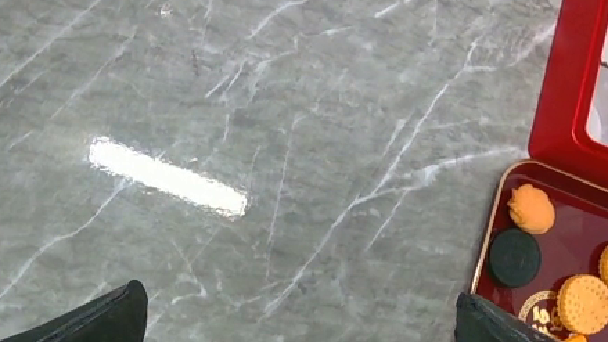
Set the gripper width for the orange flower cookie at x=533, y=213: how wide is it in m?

~0.040 metres

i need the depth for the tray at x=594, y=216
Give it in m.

~0.452 metres

